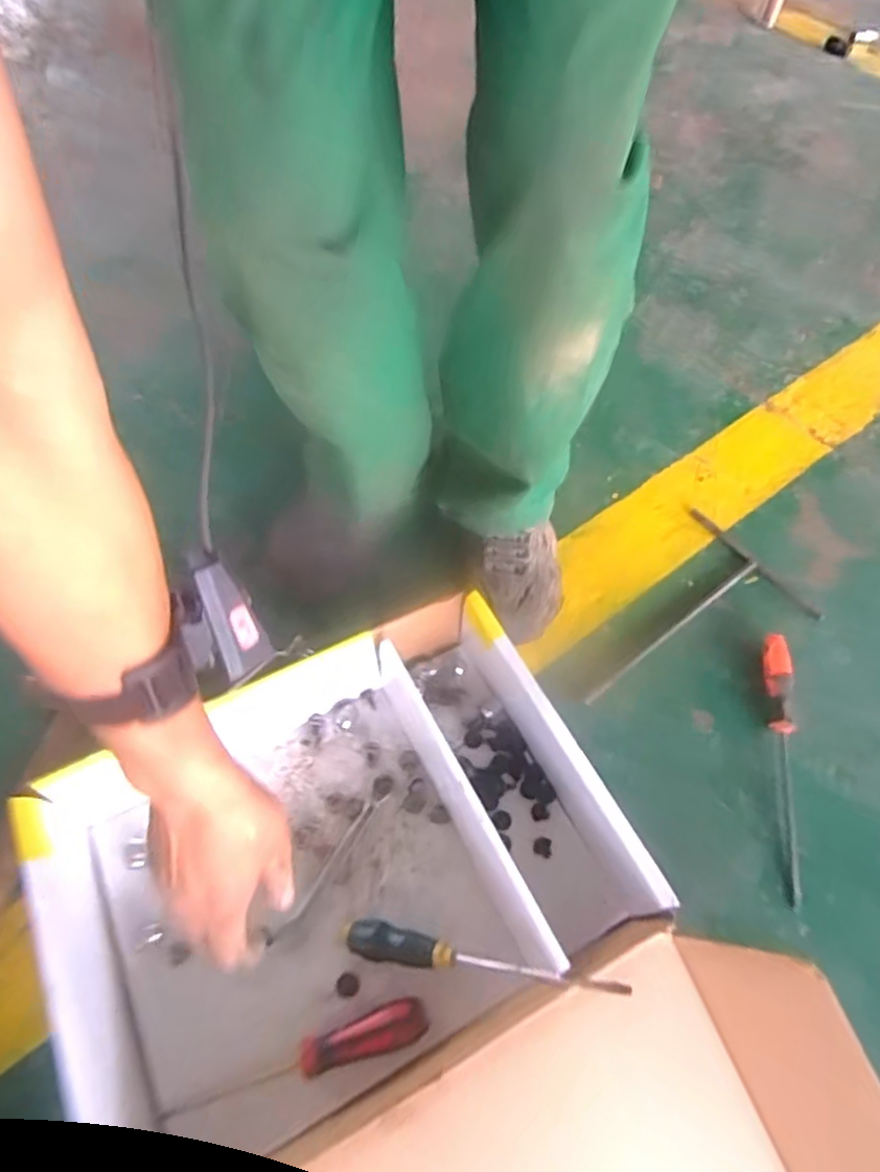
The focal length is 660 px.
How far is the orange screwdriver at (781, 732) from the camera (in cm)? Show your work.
Edge pixels: (772, 633), (799, 909)
Physical size parallel to the image plane ≈ 28.5 cm
Size in the image = √((799 - 772)² + (909 - 633)²) = 277 px
Distance from the camera = focal length · physical size / size in the image = 660 · 28.5 / 277 = 67.9 cm
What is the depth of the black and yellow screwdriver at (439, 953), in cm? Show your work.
Edge pixels: (349, 924), (626, 996)
Physical size parallel to the image plane ≈ 23.4 cm
Size in the image = √((626 - 349)² + (996 - 924)²) = 286 px
Distance from the camera = focal length · physical size / size in the image = 660 · 23.4 / 286 = 54.0 cm
